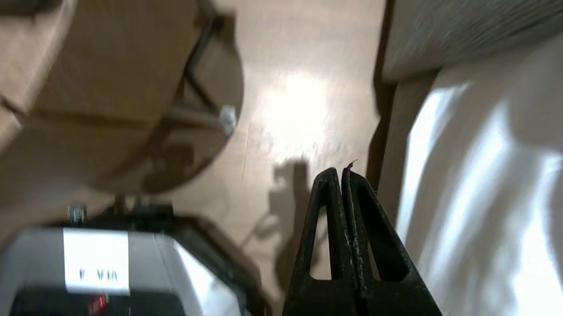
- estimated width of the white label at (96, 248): 11.2 cm
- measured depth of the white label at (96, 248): 54.2 cm
